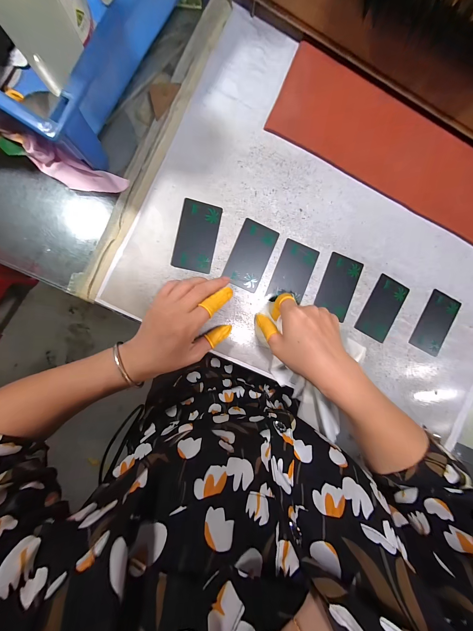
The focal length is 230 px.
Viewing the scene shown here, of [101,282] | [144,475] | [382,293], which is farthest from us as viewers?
[382,293]

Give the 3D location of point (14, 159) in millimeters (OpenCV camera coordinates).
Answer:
(-257, -181, 271)

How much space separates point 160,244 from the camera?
0.293 meters

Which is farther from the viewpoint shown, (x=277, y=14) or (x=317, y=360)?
(x=277, y=14)

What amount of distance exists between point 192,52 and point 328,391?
17.18 inches

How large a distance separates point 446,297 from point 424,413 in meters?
0.171

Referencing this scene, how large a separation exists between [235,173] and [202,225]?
0.266 feet

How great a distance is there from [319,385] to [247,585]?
159 mm

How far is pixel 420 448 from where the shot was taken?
24.2 cm

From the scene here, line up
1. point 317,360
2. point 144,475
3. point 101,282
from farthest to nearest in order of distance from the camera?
point 101,282 → point 317,360 → point 144,475

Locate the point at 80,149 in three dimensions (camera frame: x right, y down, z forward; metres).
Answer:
(-0.157, -0.166, 0.234)

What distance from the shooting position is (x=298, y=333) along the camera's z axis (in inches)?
9.50

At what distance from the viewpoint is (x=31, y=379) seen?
250mm

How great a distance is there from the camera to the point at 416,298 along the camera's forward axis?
333 millimetres

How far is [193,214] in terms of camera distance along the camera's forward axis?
0.295 m

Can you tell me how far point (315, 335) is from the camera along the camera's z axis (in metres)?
0.240

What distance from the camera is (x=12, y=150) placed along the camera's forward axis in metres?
0.256

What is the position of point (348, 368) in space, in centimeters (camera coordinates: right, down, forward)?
(11.7, 5.5, 24.4)

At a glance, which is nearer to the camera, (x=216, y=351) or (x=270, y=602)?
(x=270, y=602)

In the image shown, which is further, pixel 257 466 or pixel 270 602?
pixel 257 466

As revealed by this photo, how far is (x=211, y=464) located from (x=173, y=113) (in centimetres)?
38.2

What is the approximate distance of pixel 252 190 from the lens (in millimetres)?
304

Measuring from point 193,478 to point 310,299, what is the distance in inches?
9.53
